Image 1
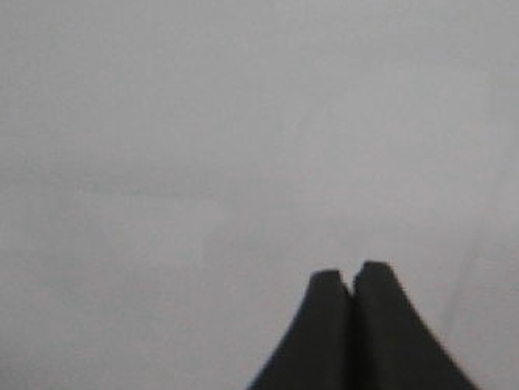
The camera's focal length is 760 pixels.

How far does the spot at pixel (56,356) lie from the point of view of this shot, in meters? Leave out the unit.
0.330
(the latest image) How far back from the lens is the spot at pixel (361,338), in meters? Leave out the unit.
0.095
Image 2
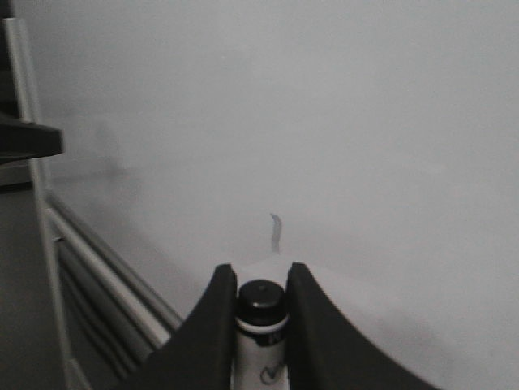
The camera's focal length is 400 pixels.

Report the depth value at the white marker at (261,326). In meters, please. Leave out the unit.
0.098
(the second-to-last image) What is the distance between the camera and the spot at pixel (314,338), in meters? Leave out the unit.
0.093
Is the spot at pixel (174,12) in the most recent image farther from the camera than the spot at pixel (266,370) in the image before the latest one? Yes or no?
Yes.
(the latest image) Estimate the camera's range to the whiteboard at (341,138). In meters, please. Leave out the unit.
0.223
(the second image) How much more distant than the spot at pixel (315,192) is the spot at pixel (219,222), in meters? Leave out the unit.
0.088
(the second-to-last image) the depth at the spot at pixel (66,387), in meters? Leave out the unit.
0.328
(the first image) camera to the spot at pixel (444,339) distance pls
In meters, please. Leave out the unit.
0.240
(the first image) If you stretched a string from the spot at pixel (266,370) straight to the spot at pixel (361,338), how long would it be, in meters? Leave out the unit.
0.013
